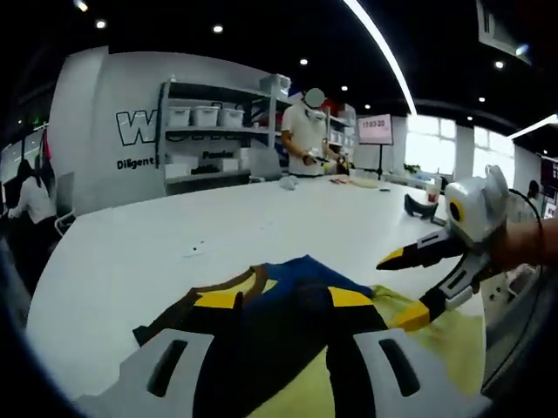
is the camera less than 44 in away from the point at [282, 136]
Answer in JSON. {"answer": false}
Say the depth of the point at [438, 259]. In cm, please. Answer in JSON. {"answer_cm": 17.0}
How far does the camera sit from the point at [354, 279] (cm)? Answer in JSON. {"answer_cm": 29.9}
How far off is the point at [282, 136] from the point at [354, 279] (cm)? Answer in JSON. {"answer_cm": 144.8}
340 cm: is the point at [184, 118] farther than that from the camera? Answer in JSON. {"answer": false}
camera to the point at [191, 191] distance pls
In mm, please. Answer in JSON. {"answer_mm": 2346}
